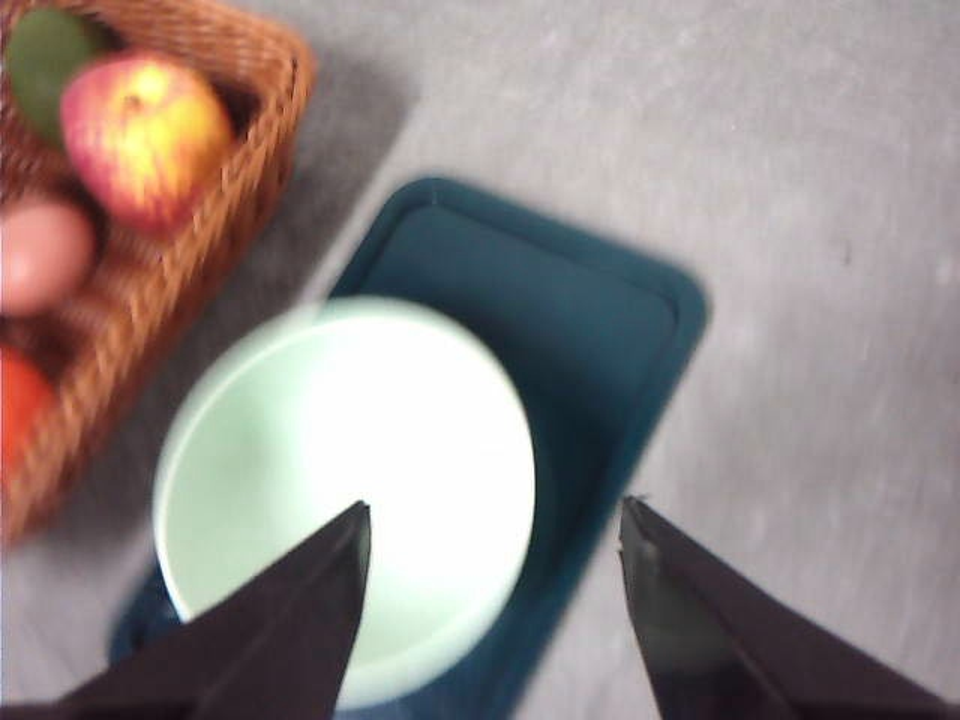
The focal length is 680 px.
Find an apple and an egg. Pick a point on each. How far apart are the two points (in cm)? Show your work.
Apple: pixel (147, 134), depth ≈ 27.2 cm
Egg: pixel (48, 236), depth ≈ 30.8 cm
Gap in the image plane ≈ 7.2 cm
Depth gap = 30.8 − 27.2 = 3.6 cm
Distance = √(gap in the image plane² + depth gap²) = √(7.2² + 3.6²) = 8.0 cm
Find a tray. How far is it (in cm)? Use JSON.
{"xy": [591, 323], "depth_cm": 29.4}
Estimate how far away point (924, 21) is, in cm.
31.6
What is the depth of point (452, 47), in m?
0.352
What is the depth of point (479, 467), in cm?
25.8
